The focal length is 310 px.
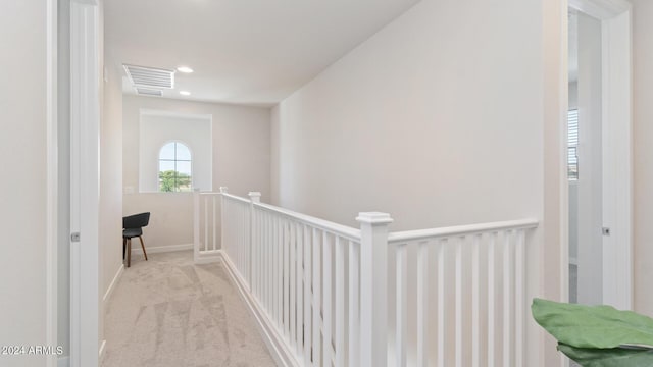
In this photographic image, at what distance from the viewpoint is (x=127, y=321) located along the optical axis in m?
2.47

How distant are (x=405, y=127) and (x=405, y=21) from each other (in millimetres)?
779

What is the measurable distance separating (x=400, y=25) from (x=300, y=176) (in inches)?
93.7

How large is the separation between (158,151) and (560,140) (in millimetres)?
6576

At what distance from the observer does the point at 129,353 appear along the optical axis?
2.04 m

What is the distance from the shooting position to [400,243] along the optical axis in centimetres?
119

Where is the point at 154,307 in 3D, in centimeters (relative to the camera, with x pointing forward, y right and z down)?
(275, -152, 109)

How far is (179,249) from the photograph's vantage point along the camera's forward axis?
16.3 feet

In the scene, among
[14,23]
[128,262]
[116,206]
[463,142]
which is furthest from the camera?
[128,262]

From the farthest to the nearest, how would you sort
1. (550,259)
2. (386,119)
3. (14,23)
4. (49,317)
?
1. (386,119)
2. (550,259)
3. (49,317)
4. (14,23)

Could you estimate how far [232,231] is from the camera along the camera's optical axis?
370 cm

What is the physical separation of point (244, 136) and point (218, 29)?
2.91 metres

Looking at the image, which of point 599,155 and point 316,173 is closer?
point 599,155

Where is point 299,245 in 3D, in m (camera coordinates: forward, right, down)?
(1.71, -0.15, 0.34)

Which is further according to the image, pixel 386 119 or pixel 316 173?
pixel 316 173

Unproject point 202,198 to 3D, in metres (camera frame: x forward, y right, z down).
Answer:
(4.79, -1.90, 0.23)

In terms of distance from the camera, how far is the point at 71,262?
1.63 metres

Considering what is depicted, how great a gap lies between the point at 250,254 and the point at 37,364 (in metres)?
1.86

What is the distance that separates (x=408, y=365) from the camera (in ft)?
6.94

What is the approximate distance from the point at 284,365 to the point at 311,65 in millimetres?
2849

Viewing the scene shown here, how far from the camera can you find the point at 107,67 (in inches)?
118

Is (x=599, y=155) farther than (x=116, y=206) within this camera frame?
No

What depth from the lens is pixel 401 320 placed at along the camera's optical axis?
3.84 ft
